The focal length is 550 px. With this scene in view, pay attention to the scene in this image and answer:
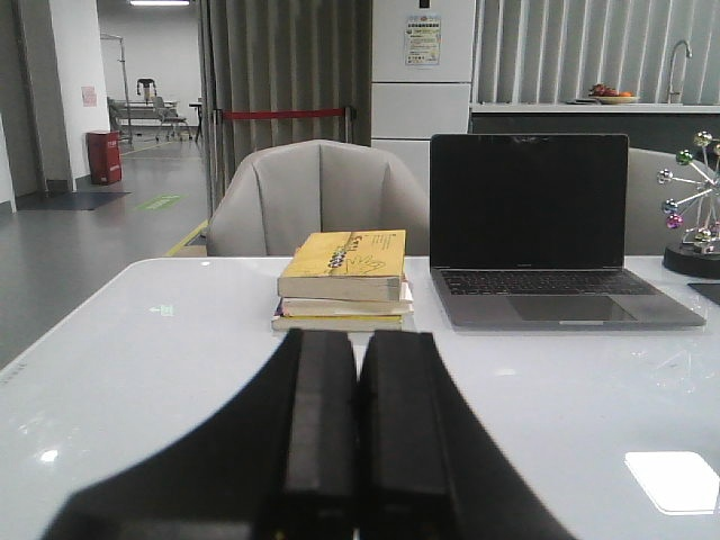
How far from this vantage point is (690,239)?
87.9 centimetres

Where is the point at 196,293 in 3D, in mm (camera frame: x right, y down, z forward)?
(-228, 67, 767)

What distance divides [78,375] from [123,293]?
231 mm

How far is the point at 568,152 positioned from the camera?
826 millimetres

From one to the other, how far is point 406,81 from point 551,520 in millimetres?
3234

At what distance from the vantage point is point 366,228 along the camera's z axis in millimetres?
1198

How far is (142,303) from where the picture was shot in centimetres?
73.1

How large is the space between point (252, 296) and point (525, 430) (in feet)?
1.365

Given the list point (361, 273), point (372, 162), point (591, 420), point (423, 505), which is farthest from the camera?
point (372, 162)

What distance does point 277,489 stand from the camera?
6.9 cm

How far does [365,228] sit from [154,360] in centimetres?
67.8

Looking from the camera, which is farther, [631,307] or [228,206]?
[228,206]

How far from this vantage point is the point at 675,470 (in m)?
0.415

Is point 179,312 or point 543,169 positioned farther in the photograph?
point 543,169

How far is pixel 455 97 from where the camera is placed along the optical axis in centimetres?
314.8

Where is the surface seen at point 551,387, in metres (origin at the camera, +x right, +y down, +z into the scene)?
(0.181, 0.135, 0.527)

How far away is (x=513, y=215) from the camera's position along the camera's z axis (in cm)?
83.7

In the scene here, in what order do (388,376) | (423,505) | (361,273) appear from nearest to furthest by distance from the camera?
(423,505) < (388,376) < (361,273)

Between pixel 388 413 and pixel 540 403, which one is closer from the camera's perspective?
pixel 388 413

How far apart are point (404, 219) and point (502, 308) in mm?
472

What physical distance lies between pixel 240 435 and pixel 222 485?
0.46 inches

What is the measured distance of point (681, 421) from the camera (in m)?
0.475

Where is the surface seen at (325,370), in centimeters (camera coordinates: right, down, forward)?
(-0.7, 2.3, 10.2)
